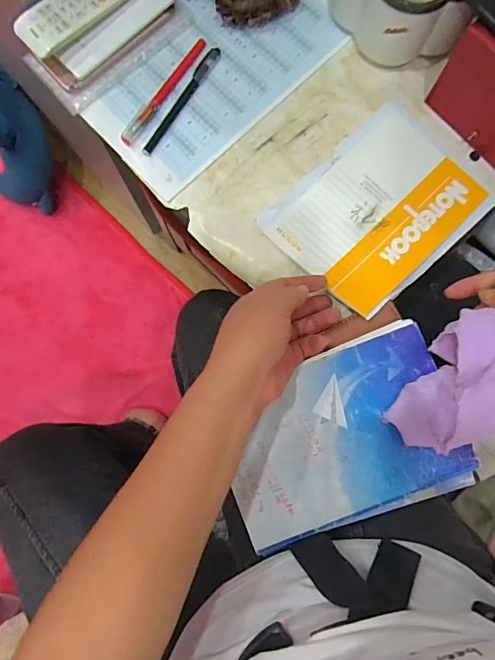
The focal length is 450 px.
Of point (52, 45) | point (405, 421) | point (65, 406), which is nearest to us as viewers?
point (405, 421)

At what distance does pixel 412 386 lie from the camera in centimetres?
39.9

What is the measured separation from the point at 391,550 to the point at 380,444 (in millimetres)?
84

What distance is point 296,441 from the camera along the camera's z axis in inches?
15.76

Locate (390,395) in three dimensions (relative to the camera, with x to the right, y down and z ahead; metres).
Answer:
(0.128, 0.058, 0.401)

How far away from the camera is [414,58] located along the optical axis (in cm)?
49.3

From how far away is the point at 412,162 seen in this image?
1.561 ft

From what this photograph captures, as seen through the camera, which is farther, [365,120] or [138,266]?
[138,266]

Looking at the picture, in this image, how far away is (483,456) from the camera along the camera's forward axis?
48.5 cm

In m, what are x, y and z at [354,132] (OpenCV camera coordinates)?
(0.114, -0.211, 0.481)

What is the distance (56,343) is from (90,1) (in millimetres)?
752

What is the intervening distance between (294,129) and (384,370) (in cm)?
27.6

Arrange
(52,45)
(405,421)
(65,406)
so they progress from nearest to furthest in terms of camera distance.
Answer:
(405,421)
(52,45)
(65,406)

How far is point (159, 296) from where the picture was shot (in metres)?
1.058

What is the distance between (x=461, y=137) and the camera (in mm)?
477

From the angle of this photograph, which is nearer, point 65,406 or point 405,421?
point 405,421

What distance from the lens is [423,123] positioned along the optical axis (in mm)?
484

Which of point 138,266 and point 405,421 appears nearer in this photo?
point 405,421

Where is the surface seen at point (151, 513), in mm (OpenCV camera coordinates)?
(-59, 112, 274)

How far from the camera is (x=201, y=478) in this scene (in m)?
0.293

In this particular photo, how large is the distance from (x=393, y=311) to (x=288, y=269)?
0.112m

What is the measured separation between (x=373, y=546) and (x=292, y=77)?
0.473 metres

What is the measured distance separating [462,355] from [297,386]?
0.454ft
